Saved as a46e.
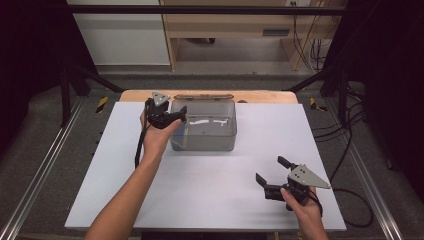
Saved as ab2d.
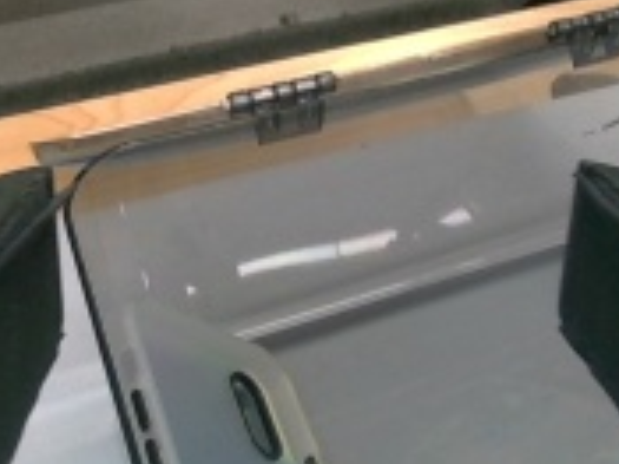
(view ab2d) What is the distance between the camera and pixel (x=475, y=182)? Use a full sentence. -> Measured from the camera, pixel (x=475, y=182) is 26.4 centimeters away.
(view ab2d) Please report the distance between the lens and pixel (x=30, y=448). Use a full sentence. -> In camera coordinates, pixel (x=30, y=448) has a depth of 23.5 centimeters.
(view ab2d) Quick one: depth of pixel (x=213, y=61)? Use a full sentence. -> Pixel (x=213, y=61) lies at roughly 140.4 centimeters from the camera.
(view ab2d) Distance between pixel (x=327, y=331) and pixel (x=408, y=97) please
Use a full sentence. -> The actual distance between pixel (x=327, y=331) and pixel (x=408, y=97) is close to 9.3 centimeters.
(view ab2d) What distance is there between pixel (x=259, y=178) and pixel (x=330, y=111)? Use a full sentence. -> In the real scene, pixel (x=259, y=178) and pixel (x=330, y=111) are separated by 2.7 centimeters, point to point.
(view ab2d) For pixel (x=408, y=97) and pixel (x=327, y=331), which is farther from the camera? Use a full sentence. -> Seen from the camera, of pixel (x=408, y=97) and pixel (x=327, y=331) the further one is pixel (x=327, y=331).
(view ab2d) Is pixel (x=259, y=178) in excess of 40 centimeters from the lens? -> no
